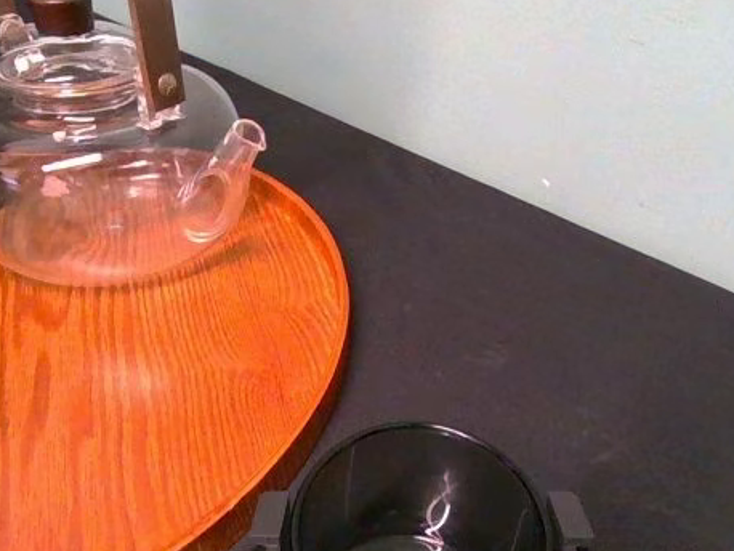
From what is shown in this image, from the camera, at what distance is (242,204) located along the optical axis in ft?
1.040

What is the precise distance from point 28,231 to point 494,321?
224 mm

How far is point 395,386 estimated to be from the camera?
0.279 meters

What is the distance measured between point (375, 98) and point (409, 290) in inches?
8.05

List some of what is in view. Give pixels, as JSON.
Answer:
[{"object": "glass", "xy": [420, 543]}]

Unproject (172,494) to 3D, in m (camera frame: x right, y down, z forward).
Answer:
(-0.070, 0.079, 0.226)

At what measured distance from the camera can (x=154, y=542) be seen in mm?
210

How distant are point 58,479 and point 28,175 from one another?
0.445 ft

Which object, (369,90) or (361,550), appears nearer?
(361,550)

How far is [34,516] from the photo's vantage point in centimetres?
21.7

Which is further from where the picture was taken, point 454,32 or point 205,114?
point 454,32

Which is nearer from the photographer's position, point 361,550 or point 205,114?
point 361,550

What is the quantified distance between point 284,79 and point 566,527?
0.475 metres

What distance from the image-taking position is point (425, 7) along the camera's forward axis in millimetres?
422

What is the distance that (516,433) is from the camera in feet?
0.850

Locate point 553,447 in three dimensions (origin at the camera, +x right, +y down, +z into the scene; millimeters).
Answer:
(77, 71, 253)

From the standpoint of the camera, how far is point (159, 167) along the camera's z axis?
0.290 meters

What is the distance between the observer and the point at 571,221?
0.401 m
